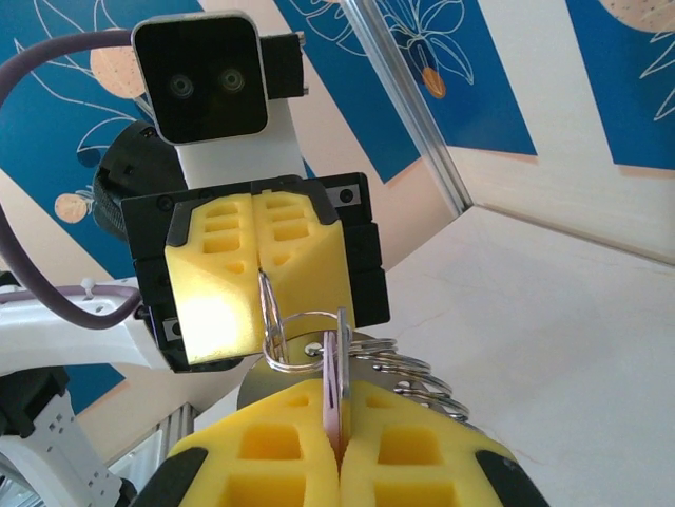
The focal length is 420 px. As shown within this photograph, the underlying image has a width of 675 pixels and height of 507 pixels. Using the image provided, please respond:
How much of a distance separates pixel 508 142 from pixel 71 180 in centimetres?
71.8

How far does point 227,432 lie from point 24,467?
19.05 inches

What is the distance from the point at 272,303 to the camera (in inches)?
3.69

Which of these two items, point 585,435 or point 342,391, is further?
point 585,435

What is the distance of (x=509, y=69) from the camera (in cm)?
54.1

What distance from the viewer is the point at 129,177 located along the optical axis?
22.5 centimetres

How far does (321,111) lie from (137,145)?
1.953 feet

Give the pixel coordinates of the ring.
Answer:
(268, 340)

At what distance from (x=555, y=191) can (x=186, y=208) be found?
2.039 feet

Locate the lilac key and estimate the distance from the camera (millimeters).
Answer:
(334,380), 70 millimeters

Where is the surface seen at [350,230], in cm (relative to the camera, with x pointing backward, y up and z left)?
(-17.4, 1.0, -0.6)

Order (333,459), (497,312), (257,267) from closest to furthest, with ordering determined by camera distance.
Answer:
(333,459), (257,267), (497,312)

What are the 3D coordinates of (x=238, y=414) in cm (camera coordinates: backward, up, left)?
(-7.5, -2.9, 1.7)

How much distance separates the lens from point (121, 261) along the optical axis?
752mm

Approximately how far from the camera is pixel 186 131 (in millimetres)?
158

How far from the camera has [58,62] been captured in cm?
64.0

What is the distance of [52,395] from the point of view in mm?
409

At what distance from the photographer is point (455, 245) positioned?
78.1 cm

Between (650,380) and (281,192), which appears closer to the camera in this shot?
(281,192)
